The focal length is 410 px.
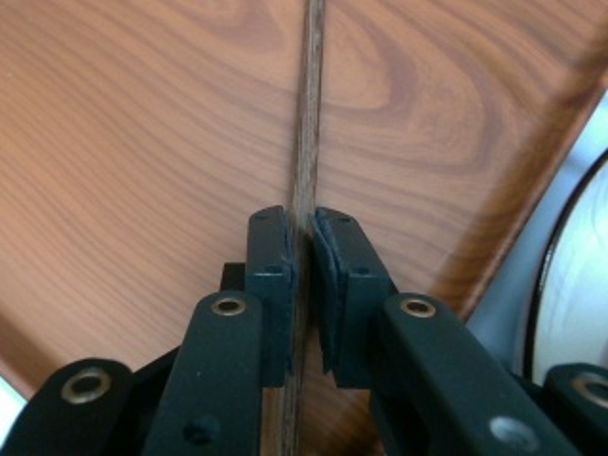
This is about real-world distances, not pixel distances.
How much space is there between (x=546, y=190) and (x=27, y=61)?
161mm

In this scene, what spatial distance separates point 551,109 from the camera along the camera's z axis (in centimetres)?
13.9

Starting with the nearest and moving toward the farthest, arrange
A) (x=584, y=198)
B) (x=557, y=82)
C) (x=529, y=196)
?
(x=584, y=198), (x=529, y=196), (x=557, y=82)

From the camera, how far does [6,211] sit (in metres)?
0.111

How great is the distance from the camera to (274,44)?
0.443 ft

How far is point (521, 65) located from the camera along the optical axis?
0.468 feet

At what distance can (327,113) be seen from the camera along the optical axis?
0.130 metres

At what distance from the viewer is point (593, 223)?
107 mm

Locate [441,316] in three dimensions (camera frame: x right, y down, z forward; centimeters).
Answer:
(2.3, 1.5, 7.1)

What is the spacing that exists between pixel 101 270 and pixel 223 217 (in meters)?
0.037

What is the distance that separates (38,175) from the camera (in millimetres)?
115

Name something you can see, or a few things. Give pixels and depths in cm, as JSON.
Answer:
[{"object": "chopstick", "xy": [310, 114], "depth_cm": 12.8}]

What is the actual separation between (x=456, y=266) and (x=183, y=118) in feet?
0.302

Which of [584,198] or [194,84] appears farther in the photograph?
[194,84]

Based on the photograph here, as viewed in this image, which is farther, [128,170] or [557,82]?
[557,82]

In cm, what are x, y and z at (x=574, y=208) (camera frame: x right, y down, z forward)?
(6.1, -0.5, 9.9)

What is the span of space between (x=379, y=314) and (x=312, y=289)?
0.083ft

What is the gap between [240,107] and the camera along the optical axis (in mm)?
128
